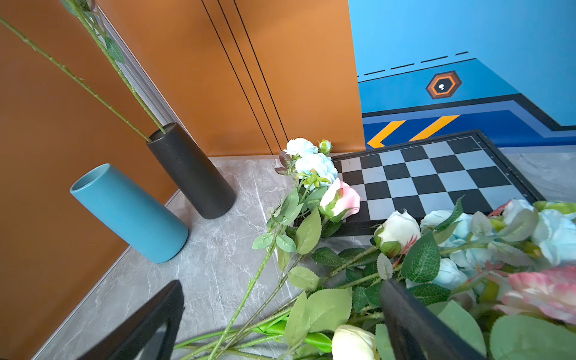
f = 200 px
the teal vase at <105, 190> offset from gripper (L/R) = 30 cm to the left.
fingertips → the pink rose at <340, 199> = 22 cm.
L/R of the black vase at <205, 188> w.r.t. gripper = Left.
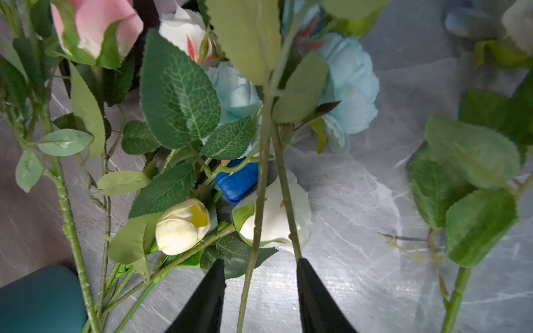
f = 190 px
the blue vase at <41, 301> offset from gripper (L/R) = 25 cm to the left.
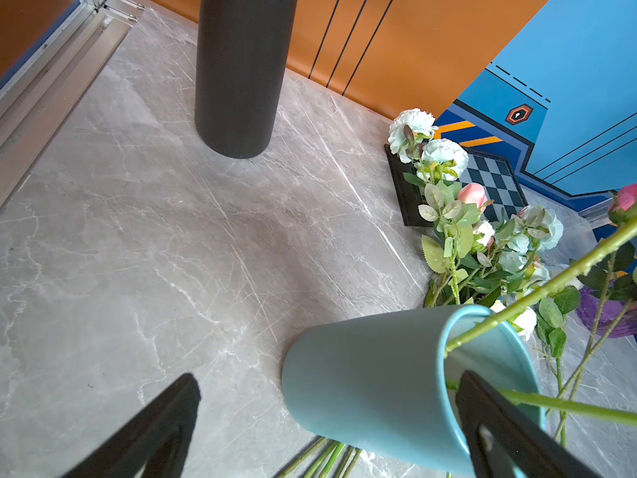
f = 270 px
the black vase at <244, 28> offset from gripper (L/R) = 7 cm to the left.
